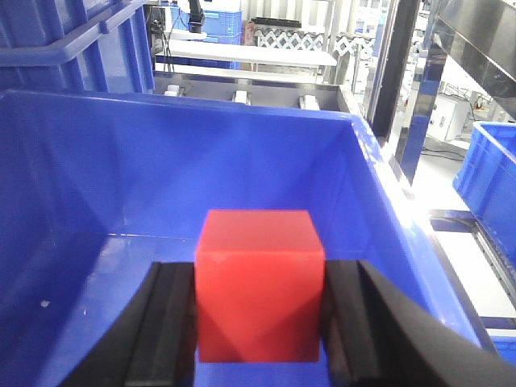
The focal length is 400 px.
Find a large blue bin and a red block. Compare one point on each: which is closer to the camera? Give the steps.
Large blue bin: pixel (111, 177), depth ≈ 42.2 cm
Red block: pixel (260, 258), depth ≈ 10.1 cm
Depths: 10.1 < 42.2
Answer: red block
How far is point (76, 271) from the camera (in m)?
0.415
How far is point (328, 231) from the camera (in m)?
0.419
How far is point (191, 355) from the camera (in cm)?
9.3
